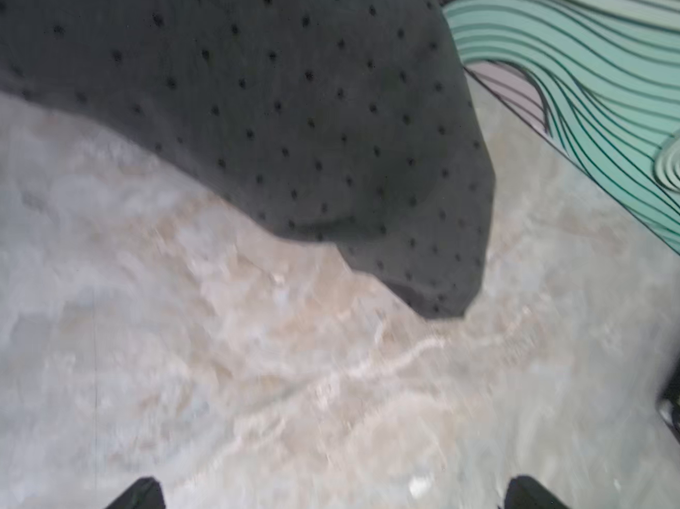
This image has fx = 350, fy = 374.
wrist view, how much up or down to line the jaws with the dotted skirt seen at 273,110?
Offset is 8.4 cm up.
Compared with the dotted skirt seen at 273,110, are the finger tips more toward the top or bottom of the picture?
The finger tips are closer to the bottom edge than the dotted skirt seen at 273,110.
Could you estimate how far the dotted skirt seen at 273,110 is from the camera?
It's 17.8 cm away.
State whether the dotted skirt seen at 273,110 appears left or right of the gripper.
For the dotted skirt seen at 273,110, it's left.
